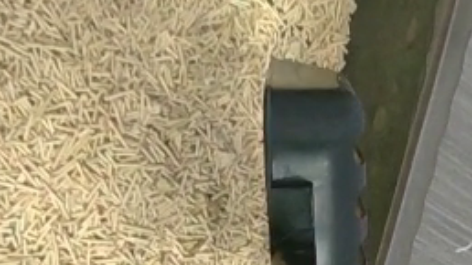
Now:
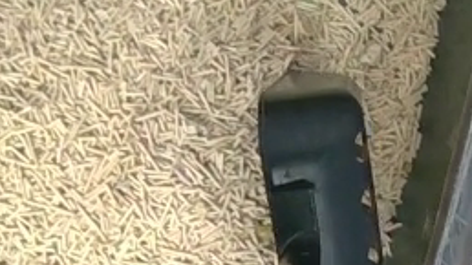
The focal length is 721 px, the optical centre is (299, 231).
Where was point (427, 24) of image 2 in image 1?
[341, 24]
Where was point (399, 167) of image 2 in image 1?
hidden
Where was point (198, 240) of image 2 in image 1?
[155, 215]
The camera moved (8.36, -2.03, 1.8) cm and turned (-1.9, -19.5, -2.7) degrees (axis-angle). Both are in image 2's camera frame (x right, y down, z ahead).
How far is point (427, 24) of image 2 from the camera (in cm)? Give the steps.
Match in image 1: (341, 24)
Lens distortion: small
With the camera's turn undone = (341, 24) rotated by (1.9, 19.5, 2.7) degrees = (616, -13)
Parallax in x = 616 − 427 = 189 px
Pixels from centre = 616 − 299 = 317 px
Depth = (focal length × move right − pixels from centre × move ahead) ÷ parallax = (721 × 8.36 − 317 × 1.8) ÷ 189 = (6027.56 − 570.6) ÷ 189 = 5456.96 ÷ 189 = 28.9 cm
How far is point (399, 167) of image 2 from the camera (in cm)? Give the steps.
Match in image 1: hidden, so can't triangulate
Estimated depth ≈ 30.1 cm
